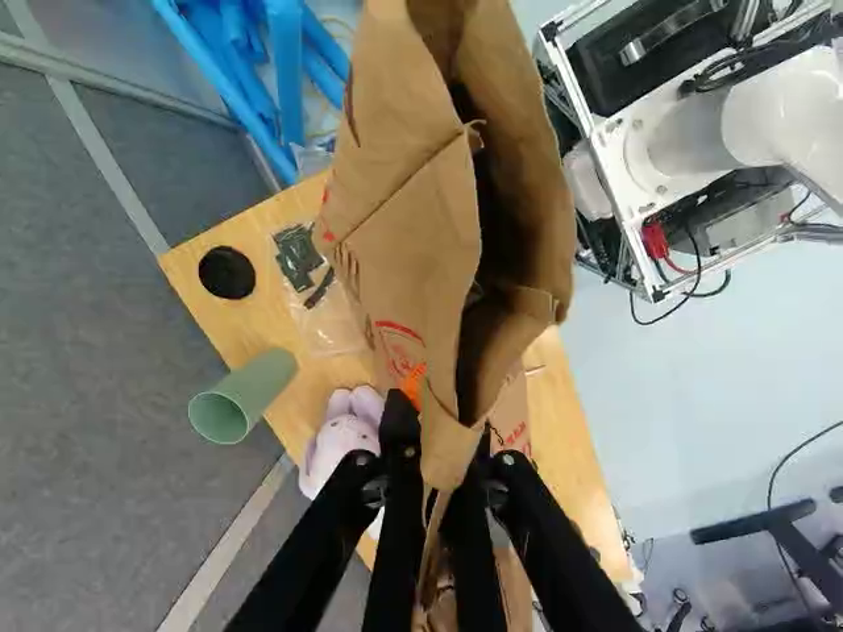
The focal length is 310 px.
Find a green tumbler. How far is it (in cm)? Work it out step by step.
Position in the image: (224, 411)
Edge pixels: (232, 373), (260, 417)
Size in the image = √((260 − 232)² + (417 − 373)²) = 52 px
Physical size ≈ 7.9 cm
Distance from the camera = focal length × physical size / size in the image = 310 × 7.9 / 52 = 47.1 cm
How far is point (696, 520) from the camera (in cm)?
154.2
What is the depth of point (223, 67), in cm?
87.3
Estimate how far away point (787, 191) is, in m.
0.614
